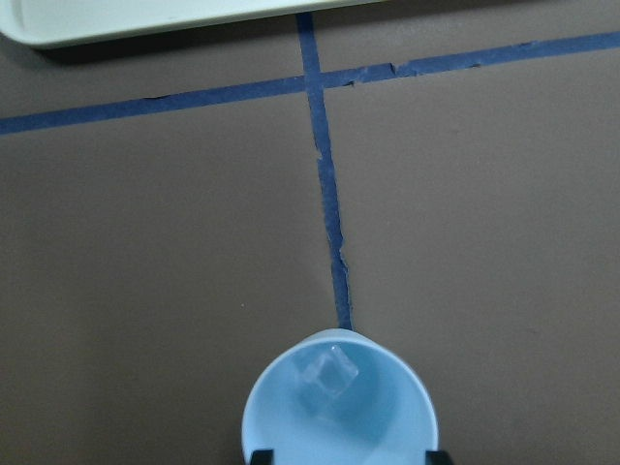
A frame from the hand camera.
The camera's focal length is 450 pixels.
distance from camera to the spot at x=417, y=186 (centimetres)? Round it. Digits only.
26
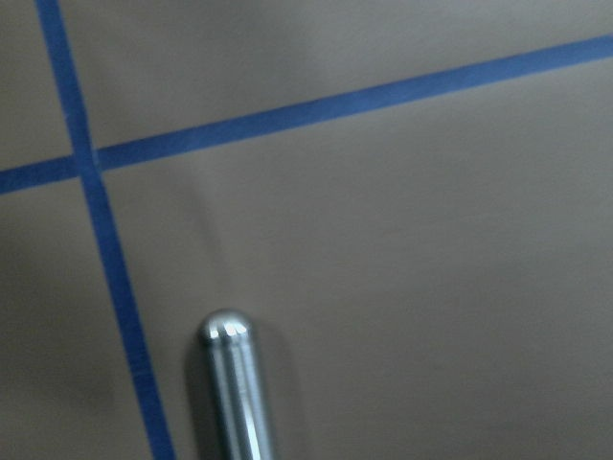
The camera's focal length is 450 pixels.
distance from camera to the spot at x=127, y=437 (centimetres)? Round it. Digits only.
19
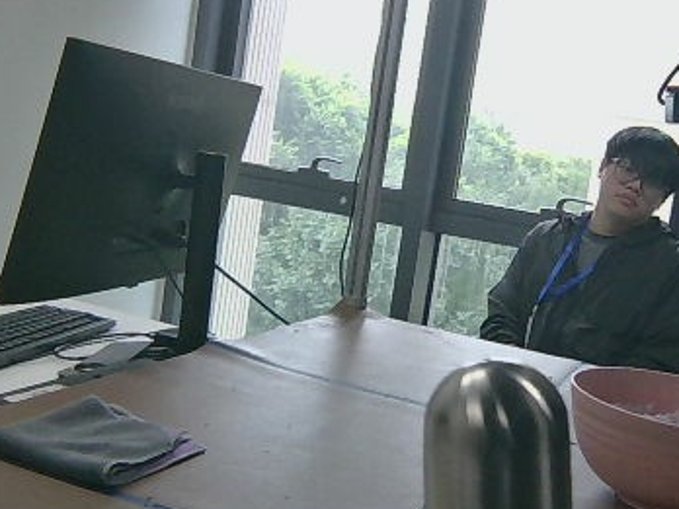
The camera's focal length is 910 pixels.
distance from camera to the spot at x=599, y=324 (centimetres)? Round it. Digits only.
211
